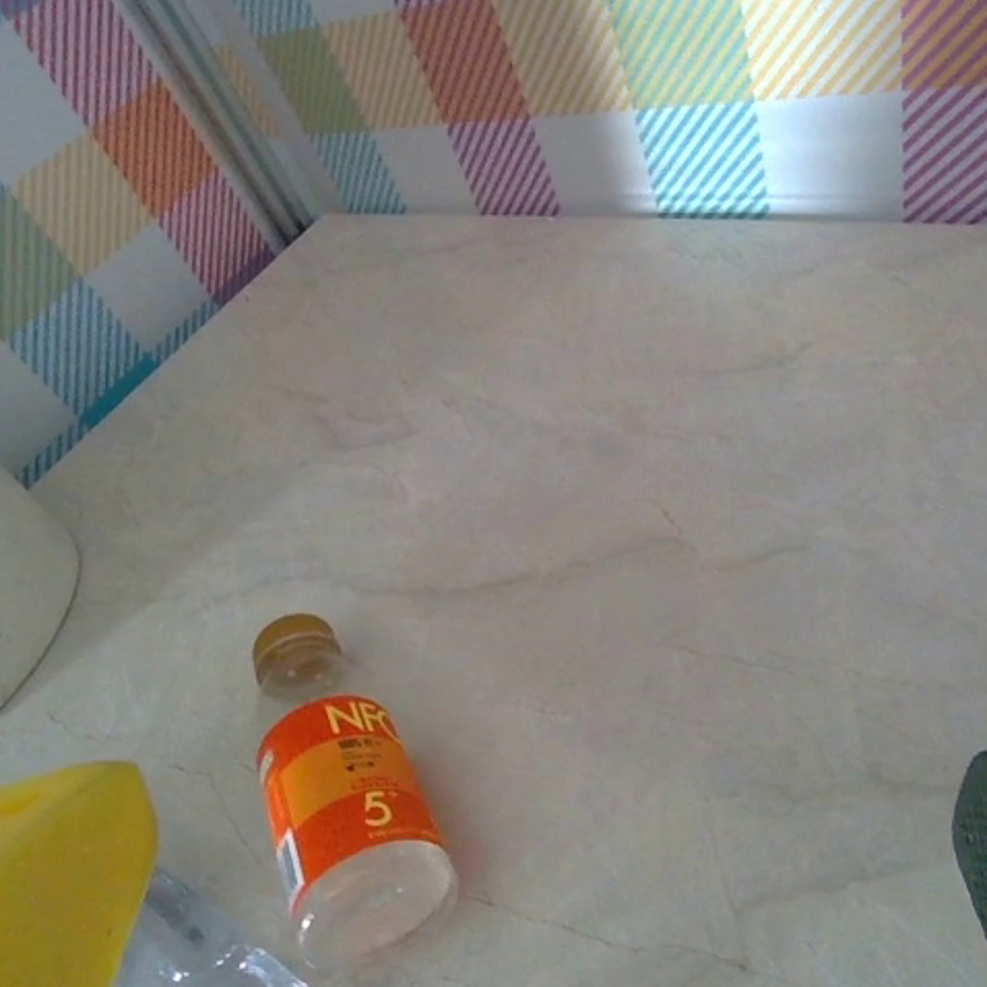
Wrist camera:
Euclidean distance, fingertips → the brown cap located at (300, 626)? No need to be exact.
Around 33 centimeters, I'd say.
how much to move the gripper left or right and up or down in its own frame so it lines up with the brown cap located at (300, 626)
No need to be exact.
Shift 12 centimeters to the left and 16 centimeters down.
